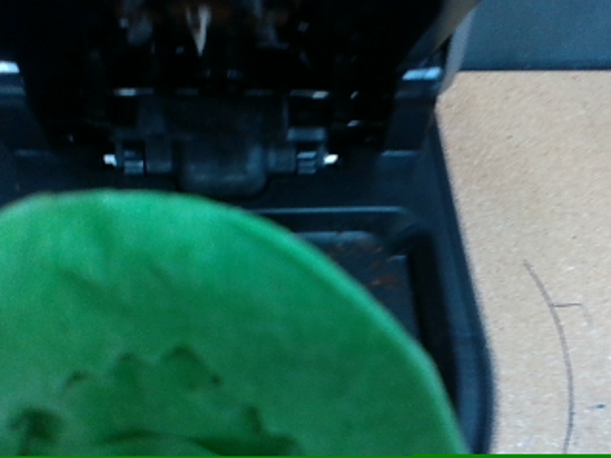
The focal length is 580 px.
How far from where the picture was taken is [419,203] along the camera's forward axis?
147 mm

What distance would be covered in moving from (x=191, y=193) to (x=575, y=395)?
35.2cm

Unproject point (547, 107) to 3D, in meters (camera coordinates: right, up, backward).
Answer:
(0.206, 0.107, -0.524)

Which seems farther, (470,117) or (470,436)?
(470,117)

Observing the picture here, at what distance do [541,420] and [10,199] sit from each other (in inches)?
14.22

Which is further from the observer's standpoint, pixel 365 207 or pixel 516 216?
pixel 516 216

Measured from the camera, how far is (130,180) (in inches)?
5.68

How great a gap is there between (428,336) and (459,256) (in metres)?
0.020

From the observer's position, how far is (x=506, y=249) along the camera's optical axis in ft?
1.480

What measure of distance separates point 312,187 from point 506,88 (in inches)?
17.21

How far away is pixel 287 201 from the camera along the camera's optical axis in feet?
0.475

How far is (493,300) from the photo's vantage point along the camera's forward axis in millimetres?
430

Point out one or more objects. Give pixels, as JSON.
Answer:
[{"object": "cable", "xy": [554, 315]}]

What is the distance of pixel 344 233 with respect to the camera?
0.152m

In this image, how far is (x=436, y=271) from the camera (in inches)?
5.49

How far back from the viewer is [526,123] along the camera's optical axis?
514 mm

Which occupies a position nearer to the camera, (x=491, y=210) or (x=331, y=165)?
(x=331, y=165)

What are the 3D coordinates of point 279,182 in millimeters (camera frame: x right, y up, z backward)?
(-9, 12, -147)
